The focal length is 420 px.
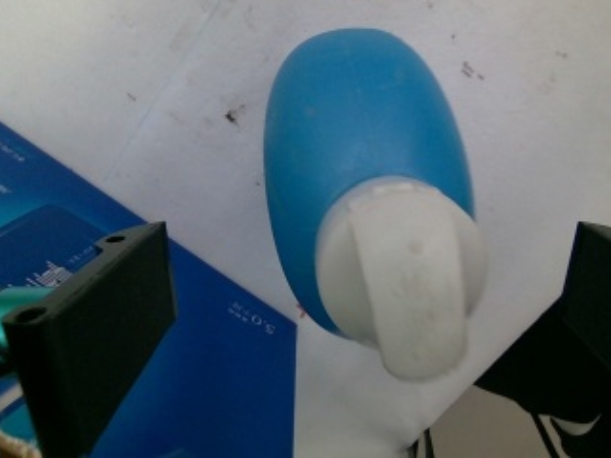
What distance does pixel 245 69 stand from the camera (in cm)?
24.9

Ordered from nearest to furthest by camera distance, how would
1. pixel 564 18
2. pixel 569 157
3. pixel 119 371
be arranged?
pixel 119 371
pixel 564 18
pixel 569 157

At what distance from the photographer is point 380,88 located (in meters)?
0.093

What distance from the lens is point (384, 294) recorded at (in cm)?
7.1

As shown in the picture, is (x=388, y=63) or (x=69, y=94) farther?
(x=69, y=94)

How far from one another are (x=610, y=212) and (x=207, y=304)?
27.8 cm

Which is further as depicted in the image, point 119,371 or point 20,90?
point 20,90

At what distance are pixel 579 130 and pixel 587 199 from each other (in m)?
0.048

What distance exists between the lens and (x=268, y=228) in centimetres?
27.7

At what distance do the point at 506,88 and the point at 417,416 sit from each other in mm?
251

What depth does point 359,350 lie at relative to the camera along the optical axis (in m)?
0.305

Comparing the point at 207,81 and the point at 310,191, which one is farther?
the point at 207,81

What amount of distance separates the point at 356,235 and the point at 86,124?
0.239m

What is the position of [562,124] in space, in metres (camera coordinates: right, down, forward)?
(0.168, -0.068, 0.259)

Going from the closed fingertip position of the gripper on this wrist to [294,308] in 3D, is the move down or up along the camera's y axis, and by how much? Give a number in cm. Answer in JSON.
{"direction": "down", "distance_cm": 4.8}

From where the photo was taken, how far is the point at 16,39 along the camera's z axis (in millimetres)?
244

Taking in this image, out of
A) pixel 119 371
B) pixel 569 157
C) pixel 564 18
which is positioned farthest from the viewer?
pixel 569 157

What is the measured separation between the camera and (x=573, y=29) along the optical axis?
24.3 cm

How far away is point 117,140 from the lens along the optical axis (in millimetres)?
260

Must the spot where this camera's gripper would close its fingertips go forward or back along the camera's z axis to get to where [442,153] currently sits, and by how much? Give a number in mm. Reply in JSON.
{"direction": "back", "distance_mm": 19}

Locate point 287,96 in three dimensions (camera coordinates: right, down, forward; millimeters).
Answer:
(-4, -33, 104)

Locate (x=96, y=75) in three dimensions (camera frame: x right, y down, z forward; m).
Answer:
(-0.122, -0.090, 0.250)

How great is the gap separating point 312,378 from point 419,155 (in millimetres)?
258

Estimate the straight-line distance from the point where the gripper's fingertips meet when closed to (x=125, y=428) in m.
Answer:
0.106

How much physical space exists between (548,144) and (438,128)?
21.4 cm

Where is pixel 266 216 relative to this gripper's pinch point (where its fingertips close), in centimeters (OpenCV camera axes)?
(-4.2, -1.6, 16.2)

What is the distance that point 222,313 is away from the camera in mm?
244
